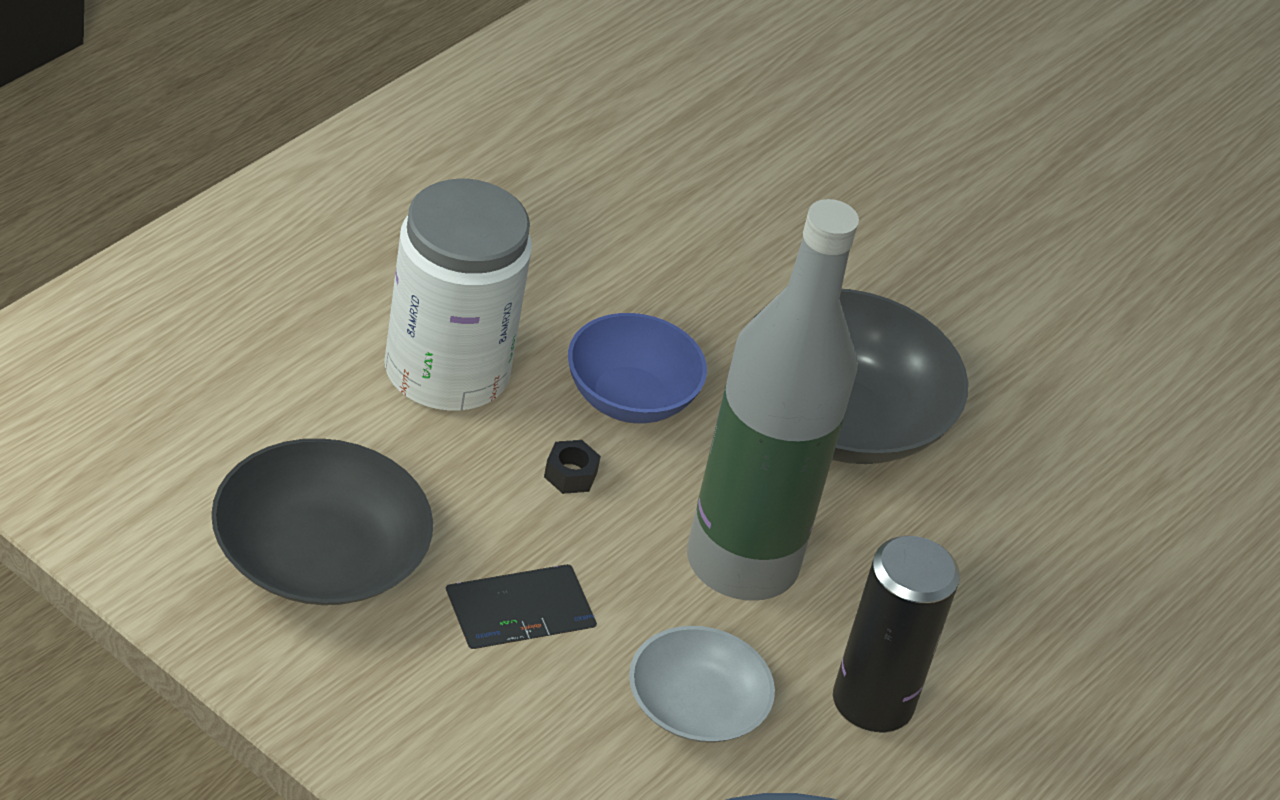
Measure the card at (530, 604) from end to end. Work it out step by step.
Actual size ~ 8.5 cm
Edges: (457, 617), (584, 595)
Size in pixels = sqrt((584 - 457)**2 + (617 - 595)**2) = 129 px
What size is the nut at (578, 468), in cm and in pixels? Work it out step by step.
Actual size ~ 3.4 cm
Edges: (547, 462), (597, 472)
Size in pixels = sqrt((597 - 547)**2 + (472 - 462)**2) = 51 px
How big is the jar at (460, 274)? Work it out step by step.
Actual size ~ 15.8 cm
Edges: (441, 409), (474, 179)
Size in pixels = sqrt((474 - 441)**2 + (409 - 179)**2) = 232 px
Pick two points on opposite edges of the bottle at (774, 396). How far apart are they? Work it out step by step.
Actual size ~ 7.4 cm
Edges: (726, 384), (844, 413)
Size in pixels = sqrt((844 - 726)**2 + (413 - 384)**2) = 122 px
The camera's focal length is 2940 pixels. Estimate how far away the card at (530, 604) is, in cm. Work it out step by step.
Depth = focal length * actual size / size in pixels = 2940 * 8.5 / 129 = 193.7 cm
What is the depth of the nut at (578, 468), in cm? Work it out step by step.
Depth = focal length * actual size / size in pixels = 2940 * 3.4 / 51 = 196.0 cm
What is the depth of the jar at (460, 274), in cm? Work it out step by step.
Depth = focal length * actual size / size in pixels = 2940 * 15.8 / 232 = 200.2 cm
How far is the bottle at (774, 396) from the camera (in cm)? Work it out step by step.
Depth = focal length * actual size / size in pixels = 2940 * 7.4 / 122 = 178.3 cm
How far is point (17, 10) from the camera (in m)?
3.416
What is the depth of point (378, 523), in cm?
189.5
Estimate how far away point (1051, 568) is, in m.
1.966
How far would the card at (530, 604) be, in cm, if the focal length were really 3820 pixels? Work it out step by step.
Depth = focal length * actual size / size in pixels = 3820 * 8.5 / 129 = 251.7 cm
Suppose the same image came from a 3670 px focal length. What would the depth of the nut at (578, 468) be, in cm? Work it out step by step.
Depth = focal length * actual size / size in pixels = 3670 * 3.4 / 51 = 244.7 cm
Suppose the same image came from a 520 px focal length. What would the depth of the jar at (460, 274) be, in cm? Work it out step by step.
Depth = focal length * actual size / size in pixels = 520 * 15.8 / 232 = 35.4 cm
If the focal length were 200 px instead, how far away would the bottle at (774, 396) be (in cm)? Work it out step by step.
Depth = focal length * actual size / size in pixels = 200 * 7.4 / 122 = 12.1 cm
